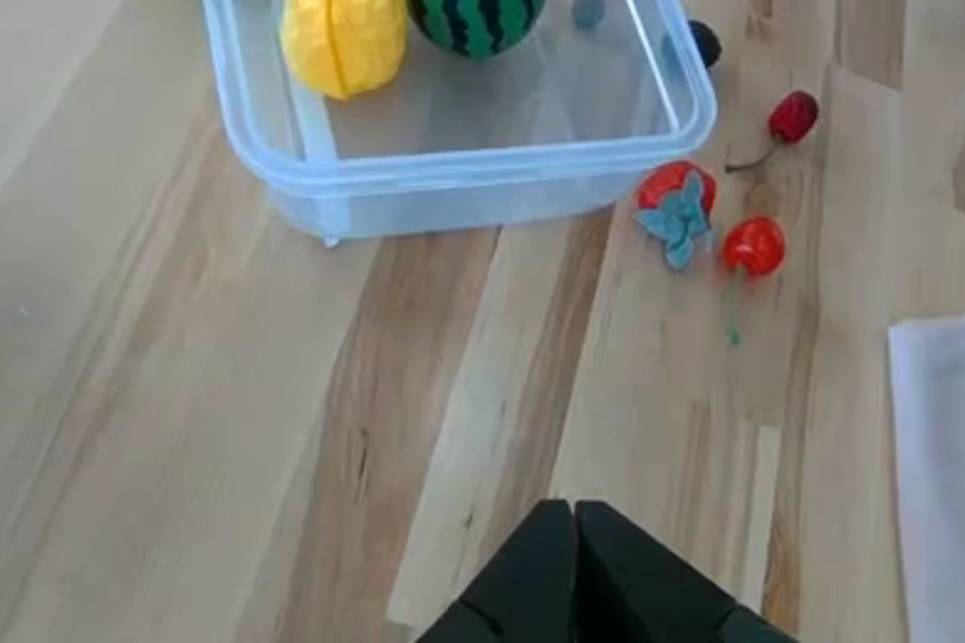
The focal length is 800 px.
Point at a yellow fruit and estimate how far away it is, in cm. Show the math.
Position in the image: (345, 16)
Edge pixels: (282, 47), (404, 7)
Size in the image = sqrt((404 - 282)**2 + (47 - 7)**2) = 128 px
Real size ~ 5.0 cm
Distance = focal length * real size / size in the image = 800 * 5.0 / 128 = 31.2 cm
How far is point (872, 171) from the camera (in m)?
0.383
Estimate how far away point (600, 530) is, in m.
0.095
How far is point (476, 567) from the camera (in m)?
0.274
